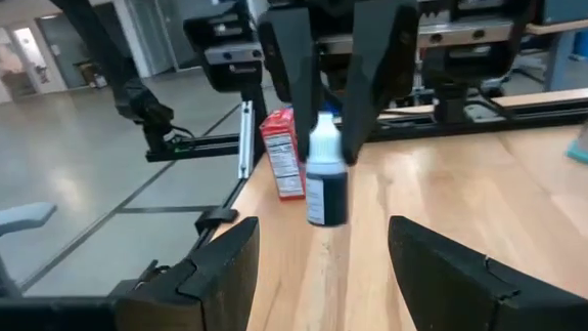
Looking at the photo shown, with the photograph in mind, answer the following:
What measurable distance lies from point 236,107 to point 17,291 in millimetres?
3381

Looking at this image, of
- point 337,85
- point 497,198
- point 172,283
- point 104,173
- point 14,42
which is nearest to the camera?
point 172,283

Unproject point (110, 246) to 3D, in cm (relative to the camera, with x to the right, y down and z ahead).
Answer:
(-111.5, 49.2, 197.3)

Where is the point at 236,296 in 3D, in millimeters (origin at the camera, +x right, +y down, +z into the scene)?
(-14, 31, 77)

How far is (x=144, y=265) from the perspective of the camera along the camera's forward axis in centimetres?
174.5

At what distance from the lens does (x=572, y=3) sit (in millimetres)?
1754

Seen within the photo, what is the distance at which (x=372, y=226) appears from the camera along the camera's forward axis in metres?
0.406

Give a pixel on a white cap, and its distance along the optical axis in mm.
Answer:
(325,142), 141 mm

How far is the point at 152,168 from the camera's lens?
9.865ft

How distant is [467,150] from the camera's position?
0.542 m

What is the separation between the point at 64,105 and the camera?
5.291 metres

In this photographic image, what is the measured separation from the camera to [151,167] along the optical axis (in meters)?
3.038

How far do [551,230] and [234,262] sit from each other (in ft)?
1.309

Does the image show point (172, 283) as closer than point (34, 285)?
Yes

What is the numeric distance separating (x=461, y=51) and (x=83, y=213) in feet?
9.273

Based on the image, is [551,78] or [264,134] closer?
[264,134]

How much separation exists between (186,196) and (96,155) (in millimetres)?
1883

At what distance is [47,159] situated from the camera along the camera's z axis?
374.8 cm
